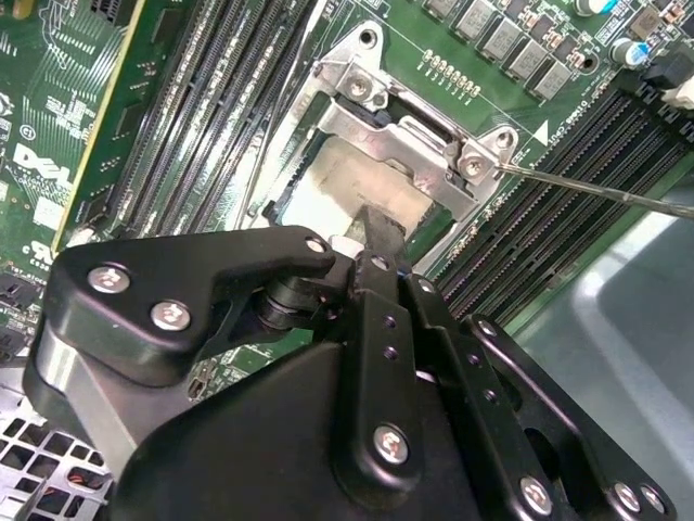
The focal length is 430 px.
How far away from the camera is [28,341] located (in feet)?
0.649

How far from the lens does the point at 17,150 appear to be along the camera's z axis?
15.2cm

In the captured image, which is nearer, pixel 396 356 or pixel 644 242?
pixel 396 356

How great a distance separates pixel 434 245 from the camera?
16.6 cm

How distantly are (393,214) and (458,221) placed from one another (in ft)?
0.079

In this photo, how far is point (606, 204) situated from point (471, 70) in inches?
2.82

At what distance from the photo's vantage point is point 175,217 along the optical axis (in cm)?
16.2

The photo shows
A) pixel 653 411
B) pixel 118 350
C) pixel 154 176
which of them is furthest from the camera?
pixel 154 176

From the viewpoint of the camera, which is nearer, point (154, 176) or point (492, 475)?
point (492, 475)

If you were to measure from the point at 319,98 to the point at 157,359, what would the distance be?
4.07 inches

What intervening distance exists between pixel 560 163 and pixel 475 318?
67 millimetres

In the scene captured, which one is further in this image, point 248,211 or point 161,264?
point 248,211

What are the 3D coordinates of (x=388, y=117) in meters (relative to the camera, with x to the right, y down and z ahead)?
(0.014, -0.046, 0.141)

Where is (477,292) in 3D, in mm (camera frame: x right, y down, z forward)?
(54, 14, 176)

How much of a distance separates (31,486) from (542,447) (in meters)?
0.245

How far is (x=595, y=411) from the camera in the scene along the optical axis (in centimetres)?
14.1

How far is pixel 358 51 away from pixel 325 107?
0.065 ft

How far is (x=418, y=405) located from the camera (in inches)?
2.99

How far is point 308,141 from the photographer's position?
0.148 metres

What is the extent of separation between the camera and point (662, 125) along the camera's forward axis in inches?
5.46

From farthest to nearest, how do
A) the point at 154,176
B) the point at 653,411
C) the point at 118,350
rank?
1. the point at 154,176
2. the point at 653,411
3. the point at 118,350

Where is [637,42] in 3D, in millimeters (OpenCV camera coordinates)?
(87, -64, 126)

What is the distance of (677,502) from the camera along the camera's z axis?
111 mm
